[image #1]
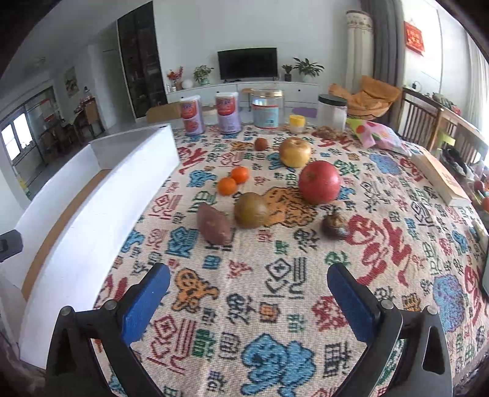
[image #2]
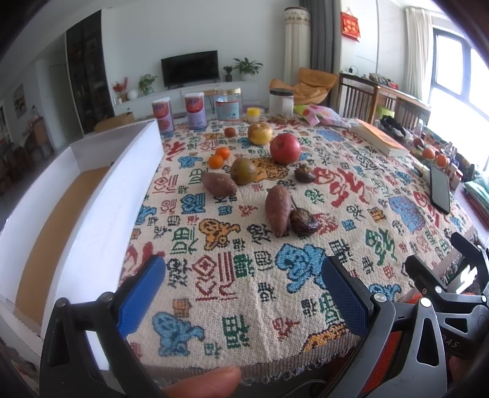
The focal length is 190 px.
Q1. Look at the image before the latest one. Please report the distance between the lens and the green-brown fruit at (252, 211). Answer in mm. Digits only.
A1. 237

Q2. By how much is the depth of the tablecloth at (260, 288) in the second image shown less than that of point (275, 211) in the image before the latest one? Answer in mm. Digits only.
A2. 77

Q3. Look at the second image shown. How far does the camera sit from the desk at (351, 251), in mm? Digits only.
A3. 233

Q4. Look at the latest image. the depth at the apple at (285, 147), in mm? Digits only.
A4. 363

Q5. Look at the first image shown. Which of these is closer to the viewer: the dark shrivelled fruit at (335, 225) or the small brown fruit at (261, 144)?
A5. dark shrivelled fruit

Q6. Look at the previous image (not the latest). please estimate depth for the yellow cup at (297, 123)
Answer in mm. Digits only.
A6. 470

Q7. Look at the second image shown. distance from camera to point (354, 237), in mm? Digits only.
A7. 250

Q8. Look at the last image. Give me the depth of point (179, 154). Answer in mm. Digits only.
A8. 460

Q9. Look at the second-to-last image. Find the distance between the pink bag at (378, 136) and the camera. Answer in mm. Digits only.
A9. 395

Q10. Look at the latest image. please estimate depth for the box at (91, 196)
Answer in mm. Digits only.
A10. 184

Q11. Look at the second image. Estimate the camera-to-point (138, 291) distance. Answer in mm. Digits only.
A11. 74

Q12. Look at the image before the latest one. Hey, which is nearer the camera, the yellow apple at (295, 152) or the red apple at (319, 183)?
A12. red apple

